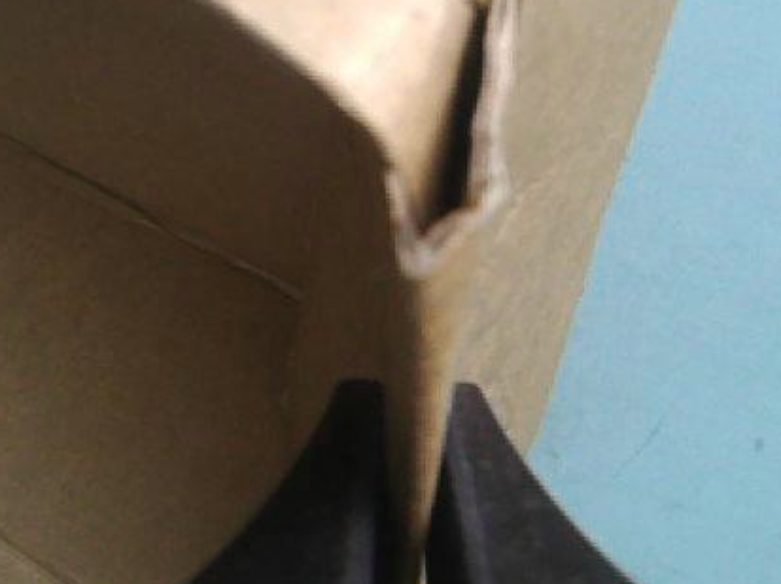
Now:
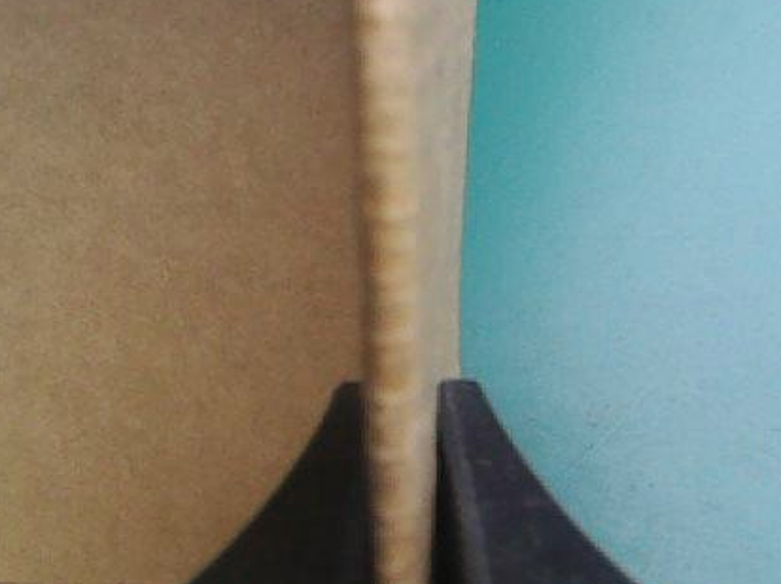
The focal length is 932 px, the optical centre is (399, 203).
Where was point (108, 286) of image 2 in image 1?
out of view
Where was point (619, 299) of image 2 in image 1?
[660, 40]
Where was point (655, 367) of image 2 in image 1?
[691, 109]
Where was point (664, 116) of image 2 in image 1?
out of view
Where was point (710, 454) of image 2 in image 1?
[737, 197]
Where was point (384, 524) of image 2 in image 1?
moved
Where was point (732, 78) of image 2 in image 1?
out of view
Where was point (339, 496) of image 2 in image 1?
on the gripper
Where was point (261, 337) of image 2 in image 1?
out of view
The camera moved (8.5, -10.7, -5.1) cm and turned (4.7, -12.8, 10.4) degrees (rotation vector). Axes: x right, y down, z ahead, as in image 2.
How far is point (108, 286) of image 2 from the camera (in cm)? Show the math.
Same point in image 1: out of view, so can't triangulate
Depth by eye: about 18.5 cm
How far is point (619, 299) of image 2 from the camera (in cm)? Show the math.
Same point in image 1: (660, 40)
Lens distortion: small
With the camera's turn undone = (660, 40) rotated by (-4.7, 12.8, -10.4) degrees = (866, 39)
Shift in y = 39 - 299 = -260 px
Pixels from centre = 39 - 203 = -164 px
Depth = (focal length * move down - pixels from centre * move ahead) / shift = (932 * (-10.7) - (-164) * (-5.1)) / (-260) = (-9972.4 - 836.4) / (-260) = -10808.8 / (-260) = 41.6 cm
